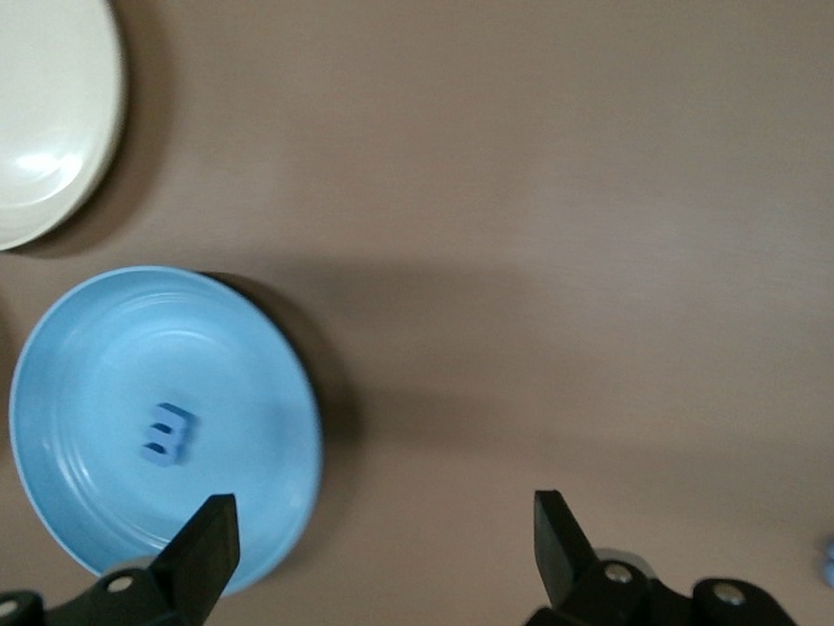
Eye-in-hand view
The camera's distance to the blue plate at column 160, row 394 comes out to 307mm.
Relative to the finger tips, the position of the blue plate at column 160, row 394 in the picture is higher.
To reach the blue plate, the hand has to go left.
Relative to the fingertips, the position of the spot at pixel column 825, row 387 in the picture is higher.
